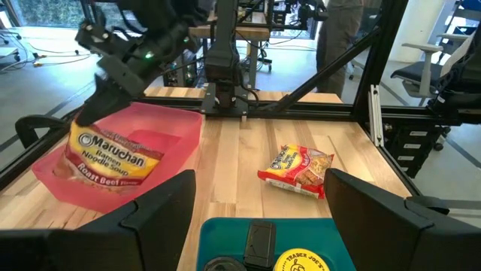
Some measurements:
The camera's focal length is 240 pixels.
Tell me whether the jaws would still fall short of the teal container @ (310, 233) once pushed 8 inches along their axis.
No
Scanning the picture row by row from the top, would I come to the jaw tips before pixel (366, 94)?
No.
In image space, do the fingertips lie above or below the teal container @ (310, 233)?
In the image, the fingertips are above the teal container @ (310, 233).
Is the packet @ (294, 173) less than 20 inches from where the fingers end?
Yes
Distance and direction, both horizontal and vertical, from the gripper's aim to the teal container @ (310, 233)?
Roughly 3.0 inches right and 6.6 inches down.
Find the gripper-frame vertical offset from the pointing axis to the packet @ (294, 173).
Move 5.7 inches down.
